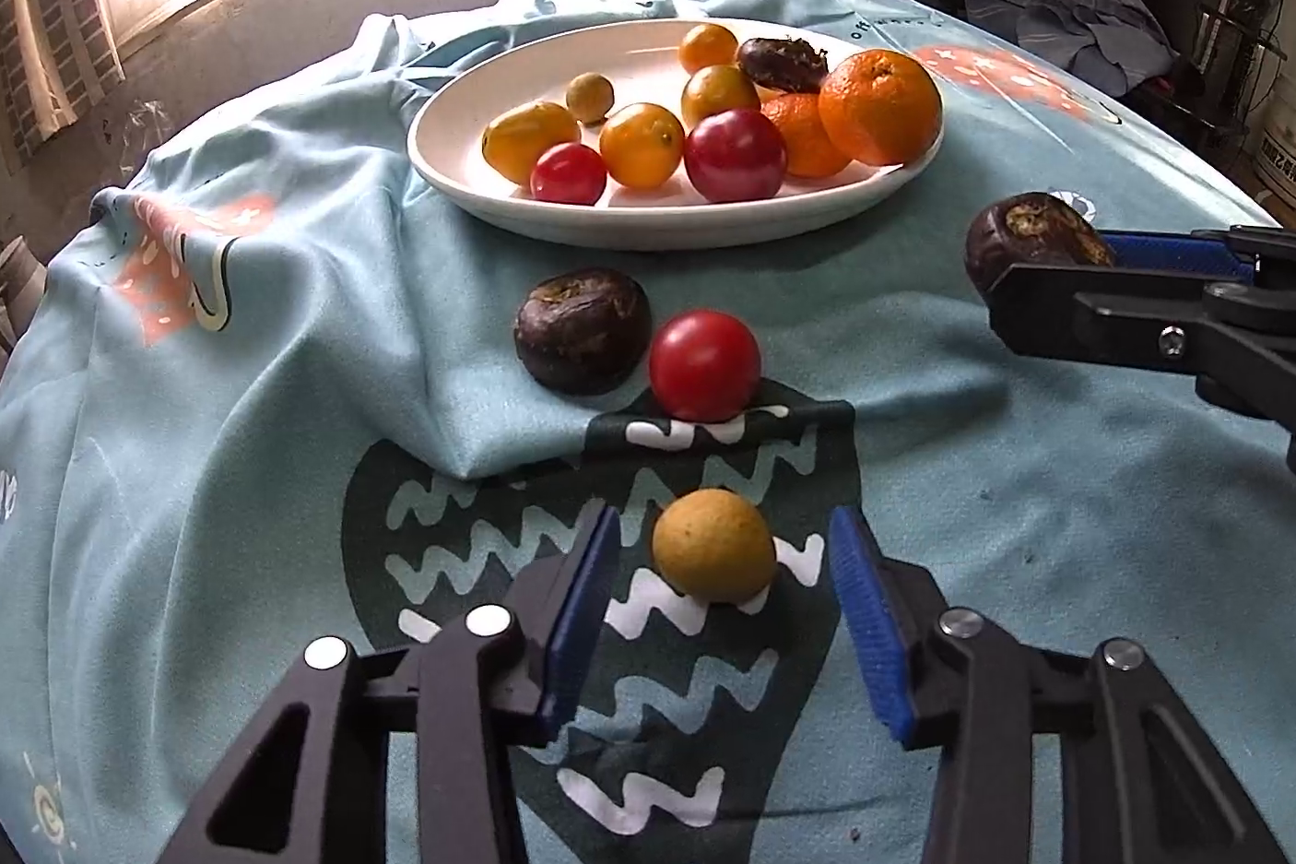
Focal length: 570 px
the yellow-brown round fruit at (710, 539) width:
1in
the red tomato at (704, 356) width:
1in
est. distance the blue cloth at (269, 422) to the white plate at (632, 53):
12in
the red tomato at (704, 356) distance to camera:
6in
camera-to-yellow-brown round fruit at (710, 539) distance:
5in
